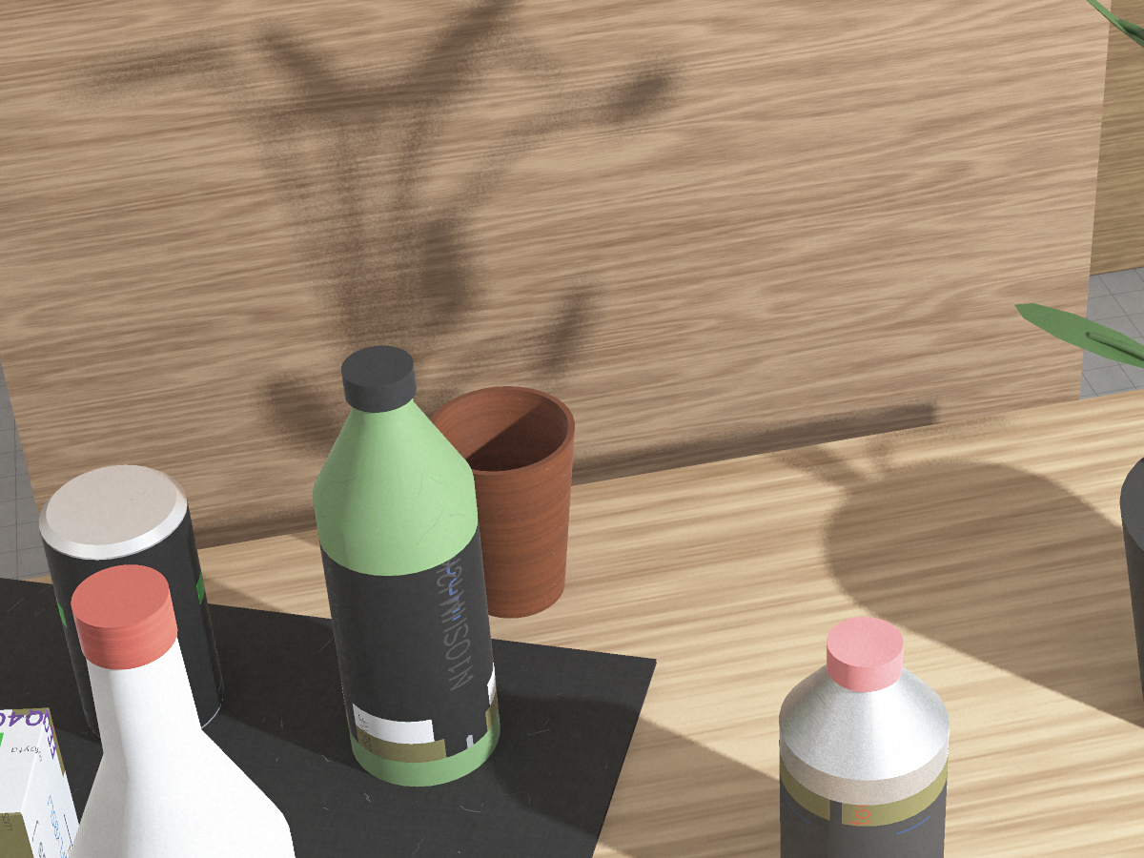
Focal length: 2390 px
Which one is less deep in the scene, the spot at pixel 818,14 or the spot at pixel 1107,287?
The spot at pixel 818,14.

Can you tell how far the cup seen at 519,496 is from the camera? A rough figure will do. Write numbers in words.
One hundred twelve centimetres.

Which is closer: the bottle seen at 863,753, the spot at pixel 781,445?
The bottle seen at 863,753.

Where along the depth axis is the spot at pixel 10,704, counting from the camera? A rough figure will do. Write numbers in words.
One hundred fourteen centimetres.

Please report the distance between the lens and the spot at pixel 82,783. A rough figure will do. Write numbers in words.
One hundred ten centimetres.

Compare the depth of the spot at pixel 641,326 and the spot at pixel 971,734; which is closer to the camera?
The spot at pixel 971,734.

